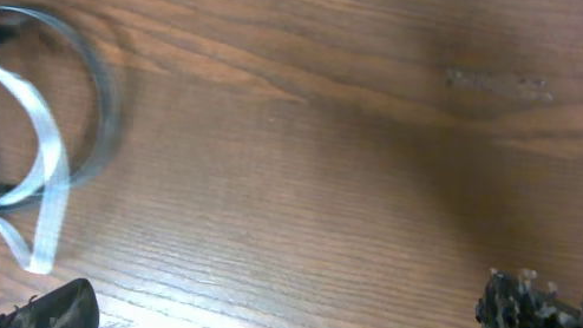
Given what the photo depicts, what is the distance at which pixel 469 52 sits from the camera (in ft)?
0.99

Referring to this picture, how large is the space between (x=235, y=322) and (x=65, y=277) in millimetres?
127

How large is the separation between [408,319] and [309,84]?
0.19m

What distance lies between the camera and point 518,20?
1.013 feet

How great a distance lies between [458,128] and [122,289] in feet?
0.90

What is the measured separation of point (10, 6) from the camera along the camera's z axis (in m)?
0.30

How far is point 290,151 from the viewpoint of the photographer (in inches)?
11.28

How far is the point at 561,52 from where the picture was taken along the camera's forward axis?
0.30 metres

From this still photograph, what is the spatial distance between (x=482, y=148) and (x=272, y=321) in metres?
0.20

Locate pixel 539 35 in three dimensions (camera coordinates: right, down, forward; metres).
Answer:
(0.194, -0.100, 0.307)

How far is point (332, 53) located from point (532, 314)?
25.4 centimetres

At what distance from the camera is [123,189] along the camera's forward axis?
0.914ft

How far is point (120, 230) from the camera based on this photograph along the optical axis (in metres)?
0.27

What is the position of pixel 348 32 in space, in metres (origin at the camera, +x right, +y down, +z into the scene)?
(0.044, -0.103, 0.304)

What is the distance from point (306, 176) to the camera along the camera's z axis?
0.28 metres

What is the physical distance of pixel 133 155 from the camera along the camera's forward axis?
28.3cm

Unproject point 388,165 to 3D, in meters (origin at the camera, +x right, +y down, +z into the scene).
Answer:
(0.072, 0.002, 0.286)

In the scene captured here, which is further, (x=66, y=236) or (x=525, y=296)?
(x=66, y=236)

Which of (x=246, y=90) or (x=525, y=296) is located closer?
(x=525, y=296)

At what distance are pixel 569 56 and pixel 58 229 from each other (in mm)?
410

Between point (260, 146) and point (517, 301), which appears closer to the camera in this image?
point (517, 301)

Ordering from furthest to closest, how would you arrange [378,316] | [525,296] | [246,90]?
1. [246,90]
2. [378,316]
3. [525,296]

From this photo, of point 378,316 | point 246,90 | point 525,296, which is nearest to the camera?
point 525,296
